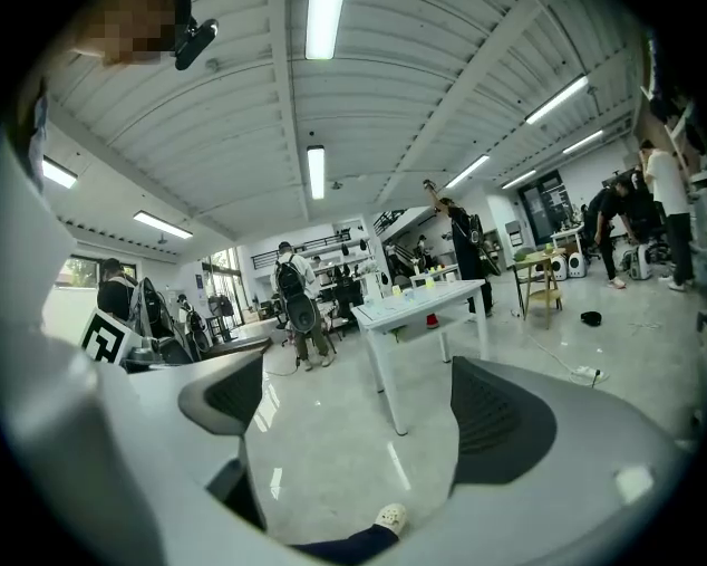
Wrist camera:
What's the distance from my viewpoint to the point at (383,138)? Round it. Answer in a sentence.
The point at (383,138) lies at roughly 2.05 m from the camera.
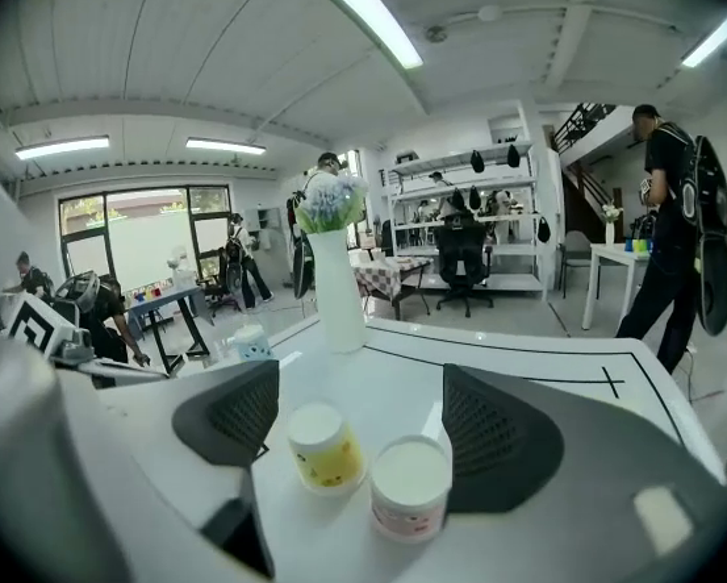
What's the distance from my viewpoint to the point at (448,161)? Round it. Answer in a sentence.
The point at (448,161) lies at roughly 2.28 m from the camera.
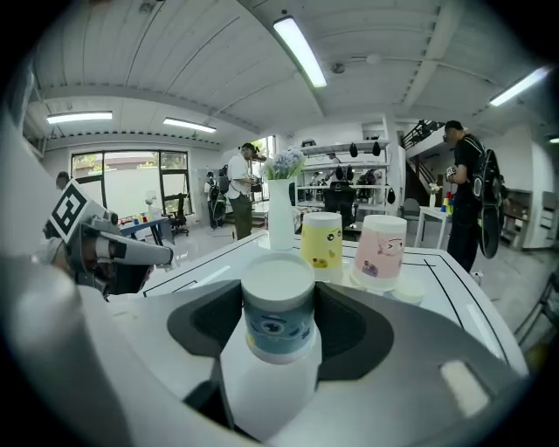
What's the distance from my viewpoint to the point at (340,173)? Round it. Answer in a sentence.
The point at (340,173) lies at roughly 2.33 m from the camera.
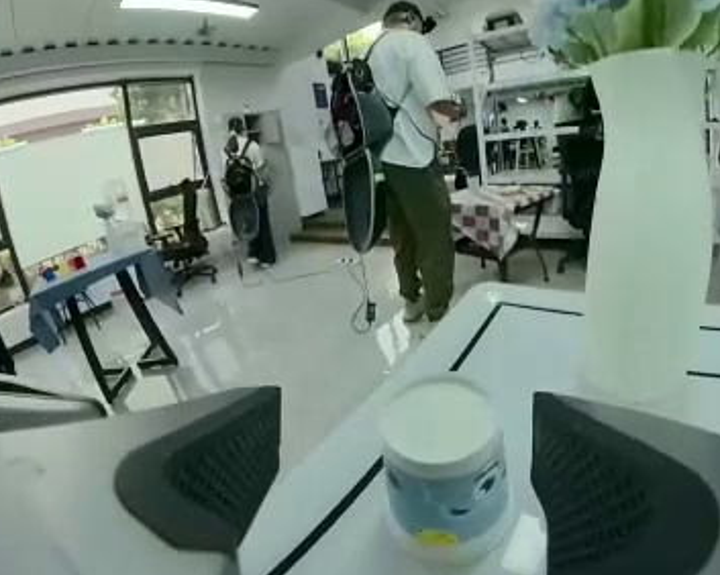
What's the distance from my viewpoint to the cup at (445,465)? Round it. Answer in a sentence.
The cup at (445,465) lies at roughly 0.11 m from the camera.
